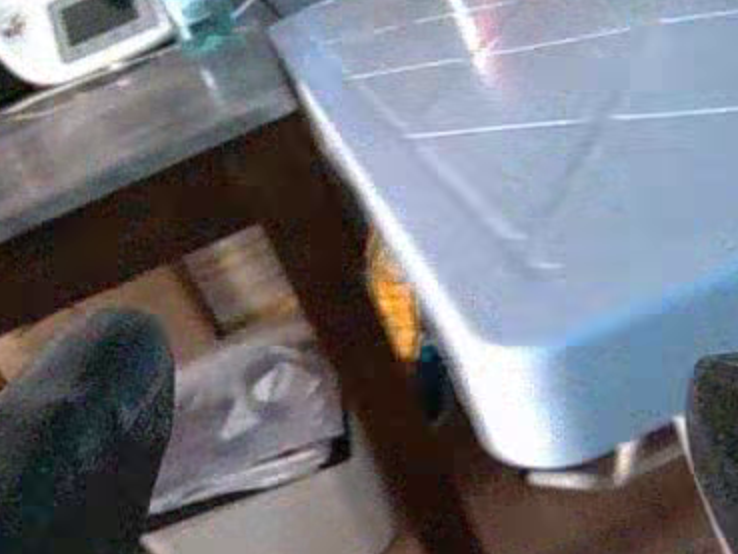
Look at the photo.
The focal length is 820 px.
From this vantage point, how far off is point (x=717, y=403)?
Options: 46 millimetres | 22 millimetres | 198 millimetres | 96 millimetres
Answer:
96 millimetres
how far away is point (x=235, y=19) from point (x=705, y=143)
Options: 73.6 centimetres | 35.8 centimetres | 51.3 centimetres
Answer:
73.6 centimetres
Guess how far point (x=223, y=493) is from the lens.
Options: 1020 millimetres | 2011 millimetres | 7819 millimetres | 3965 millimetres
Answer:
1020 millimetres
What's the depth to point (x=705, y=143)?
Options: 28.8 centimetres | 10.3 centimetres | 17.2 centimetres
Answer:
28.8 centimetres
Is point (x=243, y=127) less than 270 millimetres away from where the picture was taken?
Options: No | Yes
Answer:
No
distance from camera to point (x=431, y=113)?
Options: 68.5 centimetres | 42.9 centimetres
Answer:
42.9 centimetres
